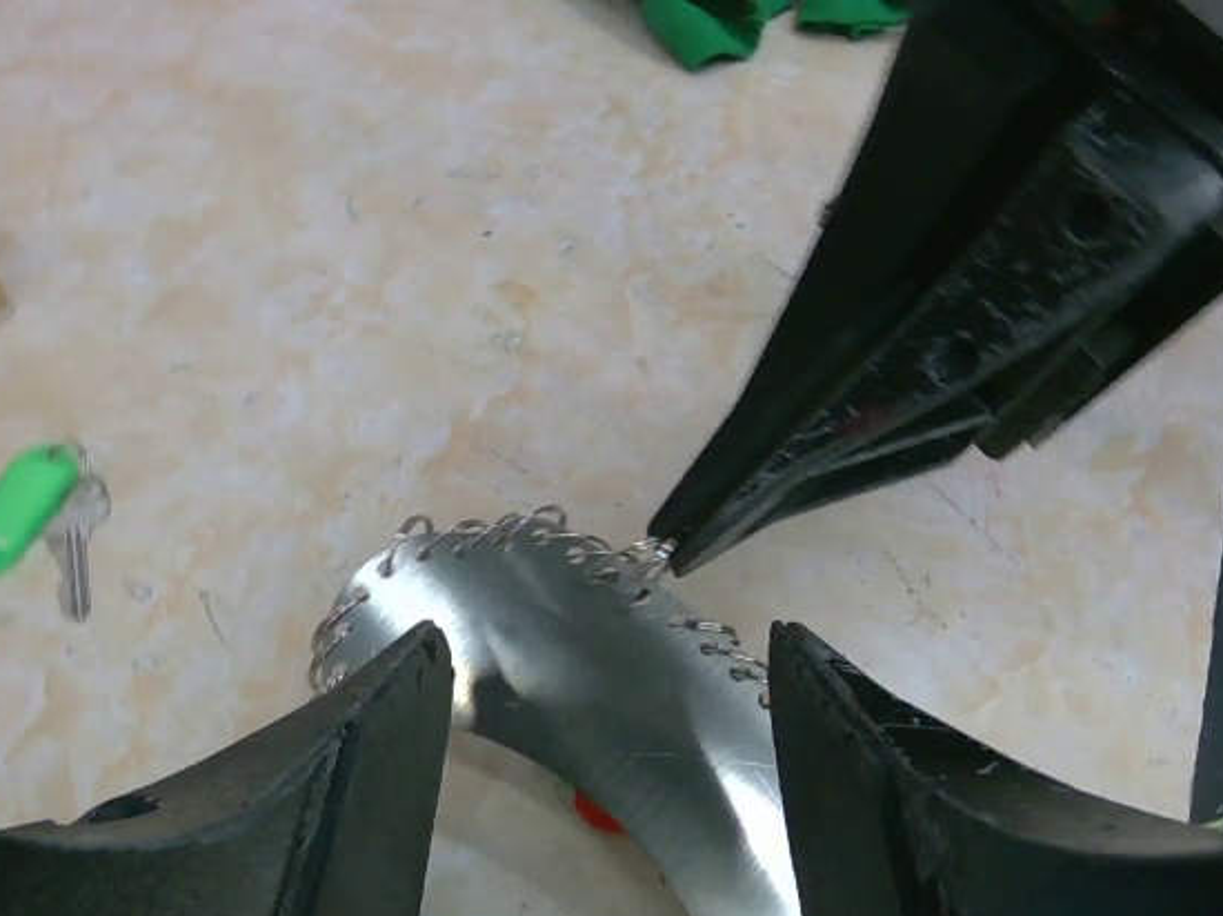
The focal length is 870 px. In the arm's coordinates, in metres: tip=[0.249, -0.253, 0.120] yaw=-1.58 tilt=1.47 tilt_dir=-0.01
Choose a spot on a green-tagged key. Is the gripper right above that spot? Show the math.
Green-tagged key: pixel (38, 479)
Where the gripper would land: (604, 769)
Error right in the image ≈ -0.181 m
Error up in the image ≈ 0.098 m
Image right, in the arm's axes = (cos(yaw), sin(yaw)) = (cos(-1.58), sin(-1.58)) = (-0.009, -1.000)
Image up, in the arm's axes = (-sin(yaw), cos(yaw)) = (1.000, -0.009)
Move = error right * image right + error up * image up = -0.181 * (-0.009, -1.000) + 0.098 * (1.000, -0.009) = (0.100, 0.180) m
Goal = tip + move = (0.249, -0.253) + (0.100, 0.180) = (0.349, -0.073) m
Distance to move = sqrt(0.100^2 + 0.180^2) = 0.206 m
Lined up (within 0.02 m)? 0.206 >= 0.02, so no
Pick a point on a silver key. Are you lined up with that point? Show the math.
Silver key: pixel (83, 512)
Where the gripper would land: (604, 769)
Error right in the image ≈ -0.168 m
Error up in the image ≈ 0.091 m
Image right, in the arm's axes = (cos(yaw), sin(yaw)) = (cos(-1.58), sin(-1.58)) = (-0.009, -1.000)
Image up, in the arm's axes = (-sin(yaw), cos(yaw)) = (1.000, -0.009)
Move = error right * image right + error up * image up = -0.168 * (-0.009, -1.000) + 0.091 * (1.000, -0.009) = (0.093, 0.167) m
Goal = tip + move = (0.249, -0.253) + (0.093, 0.167) = (0.342, -0.086) m
Distance to move = sqrt(0.093^2 + 0.167^2) = 0.191 m
Lined up (within 0.02 m)? 0.191 >= 0.02, so no
